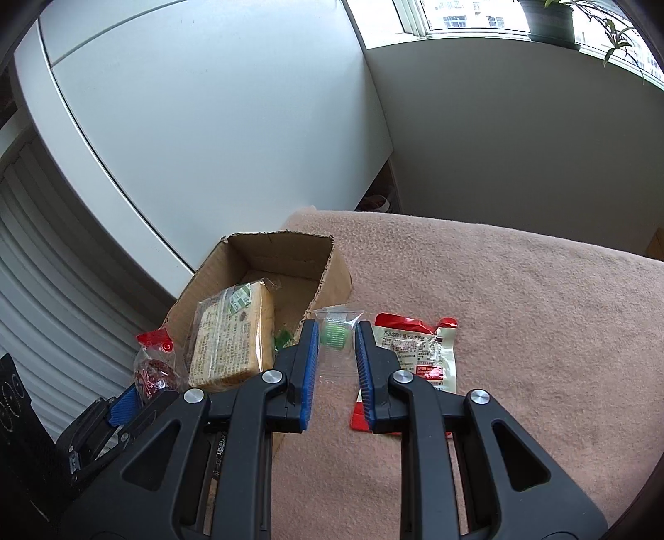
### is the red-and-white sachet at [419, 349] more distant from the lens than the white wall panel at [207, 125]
nope

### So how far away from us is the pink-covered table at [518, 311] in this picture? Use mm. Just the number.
177

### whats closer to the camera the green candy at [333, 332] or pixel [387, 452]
green candy at [333, 332]

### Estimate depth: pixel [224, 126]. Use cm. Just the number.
27.6

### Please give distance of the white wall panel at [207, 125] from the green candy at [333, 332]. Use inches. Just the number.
11.4

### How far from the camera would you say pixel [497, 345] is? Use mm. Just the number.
169

